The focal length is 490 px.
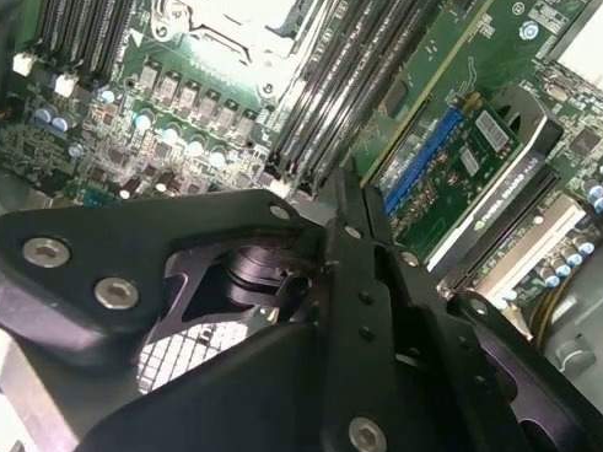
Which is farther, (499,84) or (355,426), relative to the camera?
(499,84)

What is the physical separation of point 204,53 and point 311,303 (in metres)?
0.172

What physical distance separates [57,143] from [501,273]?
0.852ft

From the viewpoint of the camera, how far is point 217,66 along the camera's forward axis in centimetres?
23.7

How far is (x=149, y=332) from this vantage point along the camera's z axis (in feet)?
0.241

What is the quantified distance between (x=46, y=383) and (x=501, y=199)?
16.9 cm

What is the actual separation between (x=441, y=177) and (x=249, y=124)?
100 mm

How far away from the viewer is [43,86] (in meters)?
0.251

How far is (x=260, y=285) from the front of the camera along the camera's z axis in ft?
0.383

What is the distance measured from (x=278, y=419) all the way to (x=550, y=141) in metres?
0.154

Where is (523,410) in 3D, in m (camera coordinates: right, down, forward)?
(0.049, 0.041, 0.105)

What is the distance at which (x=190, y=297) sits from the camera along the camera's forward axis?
105mm

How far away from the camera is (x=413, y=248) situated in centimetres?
21.7

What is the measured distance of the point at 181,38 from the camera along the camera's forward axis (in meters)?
0.231

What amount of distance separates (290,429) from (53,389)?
0.033m

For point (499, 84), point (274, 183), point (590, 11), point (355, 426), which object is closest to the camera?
point (355, 426)

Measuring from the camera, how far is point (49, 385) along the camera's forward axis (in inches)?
2.68

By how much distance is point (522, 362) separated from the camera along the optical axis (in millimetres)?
107

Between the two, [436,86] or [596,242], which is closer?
[436,86]

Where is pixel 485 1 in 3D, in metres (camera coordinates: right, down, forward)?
(0.082, -0.100, 0.213)

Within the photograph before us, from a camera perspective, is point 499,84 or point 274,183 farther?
point 274,183

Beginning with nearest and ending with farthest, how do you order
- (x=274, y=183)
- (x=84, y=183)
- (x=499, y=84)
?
(x=499, y=84) → (x=274, y=183) → (x=84, y=183)

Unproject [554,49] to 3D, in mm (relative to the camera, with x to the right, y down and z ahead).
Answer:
(117, -81, 219)
